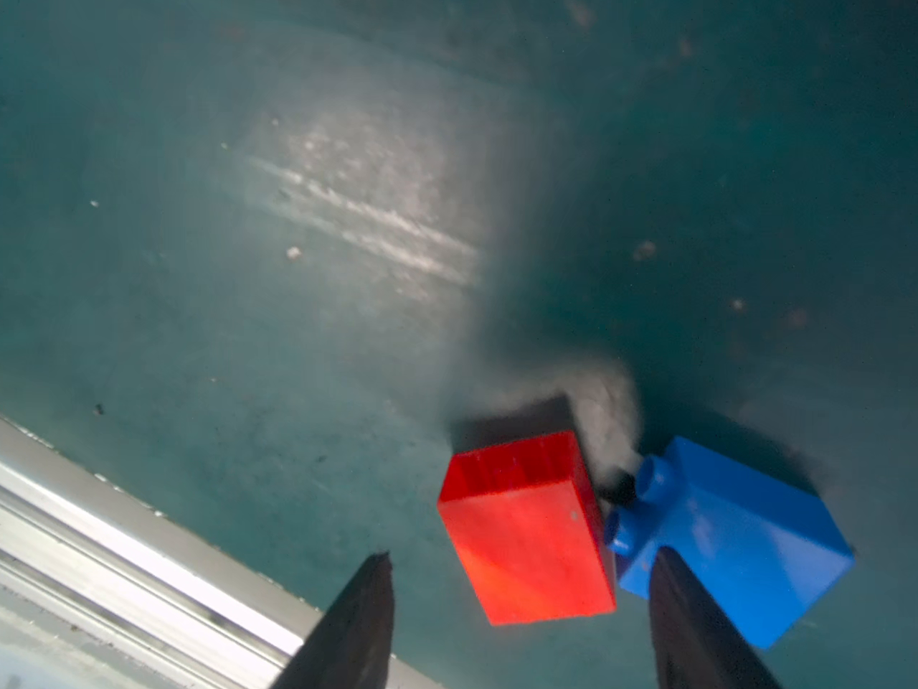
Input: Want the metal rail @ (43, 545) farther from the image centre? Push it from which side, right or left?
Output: Right.
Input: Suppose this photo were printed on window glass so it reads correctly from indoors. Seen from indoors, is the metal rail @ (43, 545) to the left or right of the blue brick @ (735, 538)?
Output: Left.
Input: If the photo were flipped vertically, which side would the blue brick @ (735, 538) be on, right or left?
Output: Right.
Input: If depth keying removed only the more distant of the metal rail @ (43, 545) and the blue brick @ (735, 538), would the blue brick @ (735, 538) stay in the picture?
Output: Yes.
